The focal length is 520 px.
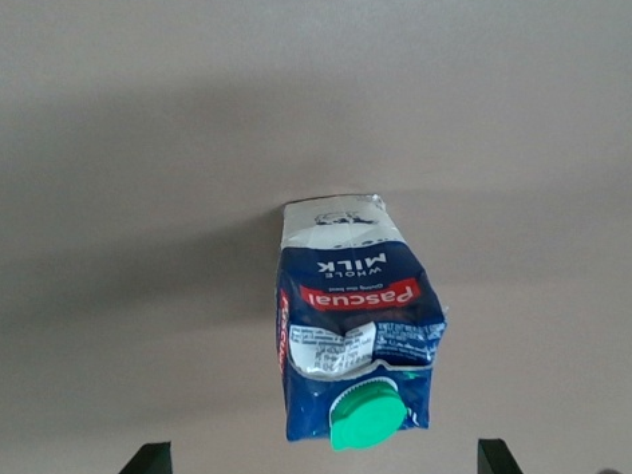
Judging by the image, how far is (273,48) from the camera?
352 millimetres

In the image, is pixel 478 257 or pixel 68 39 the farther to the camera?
pixel 478 257

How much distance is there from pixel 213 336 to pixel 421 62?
264mm

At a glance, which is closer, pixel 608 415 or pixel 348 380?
pixel 348 380

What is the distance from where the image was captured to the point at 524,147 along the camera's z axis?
0.383m

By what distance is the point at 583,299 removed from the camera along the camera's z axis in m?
0.432

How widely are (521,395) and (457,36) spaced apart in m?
0.322

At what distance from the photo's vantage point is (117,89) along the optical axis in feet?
1.170

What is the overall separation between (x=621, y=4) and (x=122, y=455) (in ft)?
1.761

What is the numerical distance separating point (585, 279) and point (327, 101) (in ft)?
0.872

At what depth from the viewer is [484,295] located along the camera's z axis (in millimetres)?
426

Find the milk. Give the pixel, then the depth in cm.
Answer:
[356, 339], 20.2 cm

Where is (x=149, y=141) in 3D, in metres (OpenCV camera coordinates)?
(-0.114, -0.065, 0.369)

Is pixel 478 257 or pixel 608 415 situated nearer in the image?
pixel 478 257

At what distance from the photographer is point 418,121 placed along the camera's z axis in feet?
1.223

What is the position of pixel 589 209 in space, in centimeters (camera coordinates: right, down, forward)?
(22.2, -2.2, 40.3)

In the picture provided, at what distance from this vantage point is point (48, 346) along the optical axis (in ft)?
1.382

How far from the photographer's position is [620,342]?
0.450 m
